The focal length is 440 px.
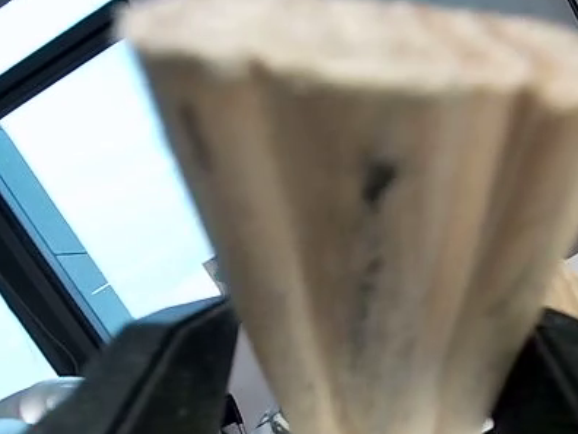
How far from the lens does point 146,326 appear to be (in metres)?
0.073

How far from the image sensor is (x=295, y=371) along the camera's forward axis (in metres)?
0.071

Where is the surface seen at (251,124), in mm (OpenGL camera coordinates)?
(-4, 11, -56)

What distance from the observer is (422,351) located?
6.5 cm

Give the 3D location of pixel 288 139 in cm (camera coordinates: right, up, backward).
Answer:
(0.0, 0.9, -5.6)

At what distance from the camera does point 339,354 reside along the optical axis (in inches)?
2.63

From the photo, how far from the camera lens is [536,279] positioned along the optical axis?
59mm

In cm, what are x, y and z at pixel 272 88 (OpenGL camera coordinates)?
(-0.2, 1.4, -5.4)

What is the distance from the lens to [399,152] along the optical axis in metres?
0.054

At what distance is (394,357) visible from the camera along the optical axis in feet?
0.216

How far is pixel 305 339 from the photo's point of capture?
0.067 m

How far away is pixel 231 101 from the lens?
0.055 meters
